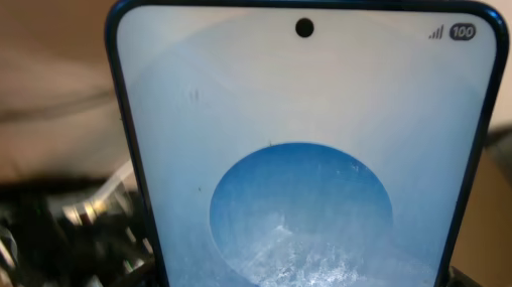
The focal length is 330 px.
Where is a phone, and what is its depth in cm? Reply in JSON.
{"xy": [305, 101], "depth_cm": 6.7}
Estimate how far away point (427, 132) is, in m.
0.069
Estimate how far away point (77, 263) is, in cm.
42.1
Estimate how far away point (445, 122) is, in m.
0.068
